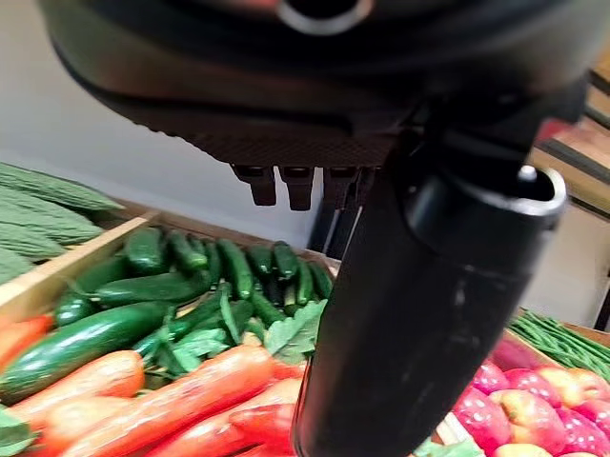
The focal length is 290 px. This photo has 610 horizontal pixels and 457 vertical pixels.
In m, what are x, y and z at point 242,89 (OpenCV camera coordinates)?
(-0.013, -0.026, 0.050)

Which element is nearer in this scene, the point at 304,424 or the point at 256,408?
the point at 304,424

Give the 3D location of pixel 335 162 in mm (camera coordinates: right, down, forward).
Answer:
(5, -23, 84)

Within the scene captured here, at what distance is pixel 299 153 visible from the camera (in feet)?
0.262

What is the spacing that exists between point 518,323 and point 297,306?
523 mm

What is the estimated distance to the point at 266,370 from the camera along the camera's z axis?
0.775ft

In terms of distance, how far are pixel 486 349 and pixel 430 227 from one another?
0.031 metres

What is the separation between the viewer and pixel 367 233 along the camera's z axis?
63mm

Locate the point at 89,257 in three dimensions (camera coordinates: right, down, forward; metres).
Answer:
(-0.278, 0.019, 0.349)

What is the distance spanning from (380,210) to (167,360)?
278mm

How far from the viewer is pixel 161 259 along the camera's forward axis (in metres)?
0.390

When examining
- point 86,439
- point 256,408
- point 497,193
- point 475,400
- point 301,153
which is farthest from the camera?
point 475,400

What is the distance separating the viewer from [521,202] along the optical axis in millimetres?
50

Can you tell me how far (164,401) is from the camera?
18.6 cm

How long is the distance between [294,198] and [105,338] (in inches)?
8.42

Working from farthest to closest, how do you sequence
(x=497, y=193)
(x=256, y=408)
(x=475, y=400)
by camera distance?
1. (x=475, y=400)
2. (x=256, y=408)
3. (x=497, y=193)

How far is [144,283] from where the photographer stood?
0.339 m

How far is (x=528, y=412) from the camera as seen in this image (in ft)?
0.951

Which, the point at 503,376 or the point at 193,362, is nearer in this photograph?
the point at 193,362

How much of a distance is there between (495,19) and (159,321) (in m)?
0.343

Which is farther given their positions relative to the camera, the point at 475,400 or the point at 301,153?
the point at 475,400

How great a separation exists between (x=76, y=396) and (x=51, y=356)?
0.165ft

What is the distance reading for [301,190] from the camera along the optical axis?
0.158 meters
